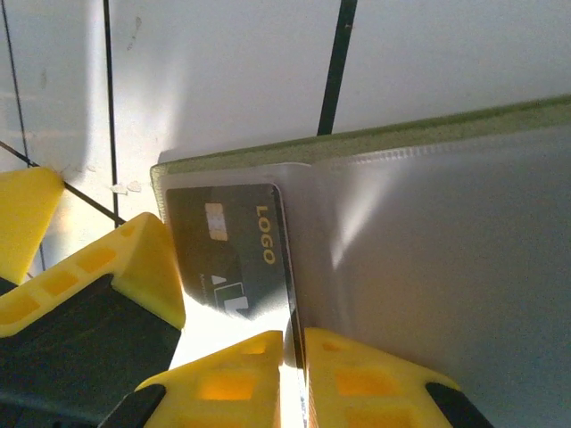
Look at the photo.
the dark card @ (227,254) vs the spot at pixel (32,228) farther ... the spot at pixel (32,228)
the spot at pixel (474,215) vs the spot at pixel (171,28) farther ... the spot at pixel (171,28)
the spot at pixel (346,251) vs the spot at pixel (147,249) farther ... the spot at pixel (147,249)
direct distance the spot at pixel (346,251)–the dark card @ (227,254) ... 4.0 centimeters
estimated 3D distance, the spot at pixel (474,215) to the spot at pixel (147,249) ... 9.4 centimeters
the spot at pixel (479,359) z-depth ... 7.4 centimeters
